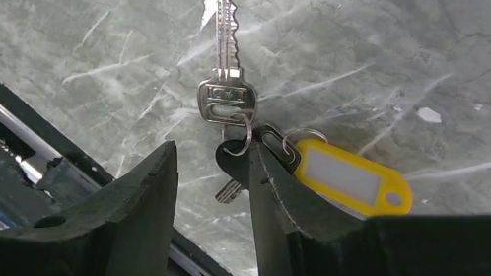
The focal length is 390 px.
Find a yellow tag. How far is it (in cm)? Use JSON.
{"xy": [346, 177], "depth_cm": 14.9}
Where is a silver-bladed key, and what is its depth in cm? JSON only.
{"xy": [228, 99], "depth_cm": 16.2}
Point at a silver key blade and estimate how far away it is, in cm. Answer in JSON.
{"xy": [228, 67], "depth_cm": 15.6}
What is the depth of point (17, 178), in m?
0.236
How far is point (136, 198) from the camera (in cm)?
9.1
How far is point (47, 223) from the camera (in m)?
0.074
